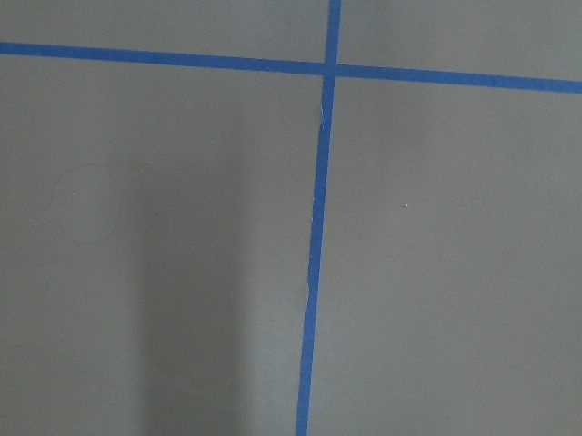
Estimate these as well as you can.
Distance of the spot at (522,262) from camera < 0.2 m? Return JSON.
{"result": false}
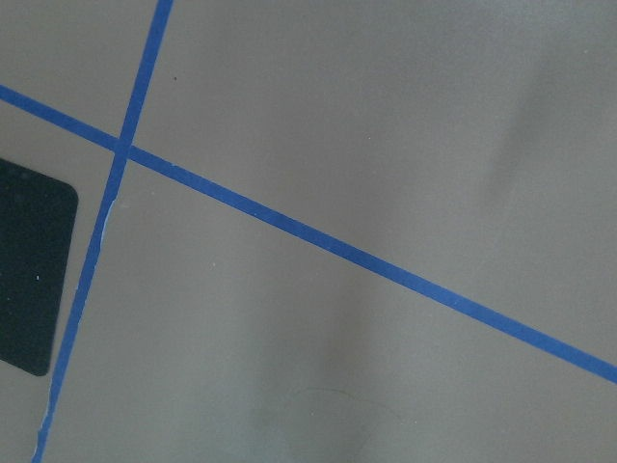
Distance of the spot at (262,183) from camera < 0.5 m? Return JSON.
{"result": true}
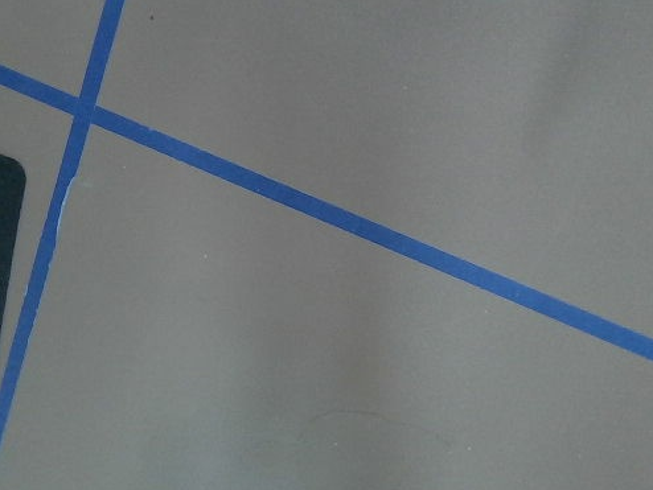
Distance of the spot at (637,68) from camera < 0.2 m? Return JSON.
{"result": false}
